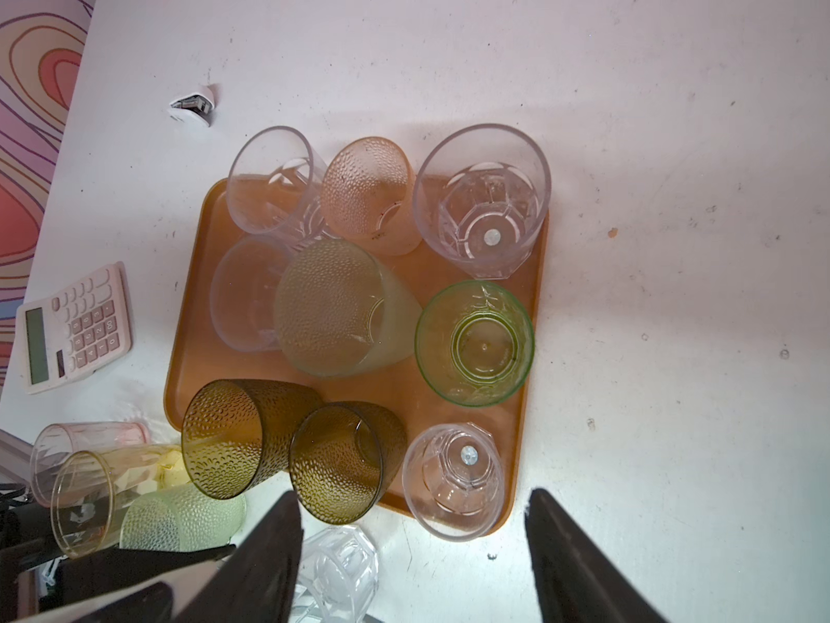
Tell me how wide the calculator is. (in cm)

15.0 cm

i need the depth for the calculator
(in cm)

44.8 cm

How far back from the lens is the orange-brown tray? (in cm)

30.9 cm

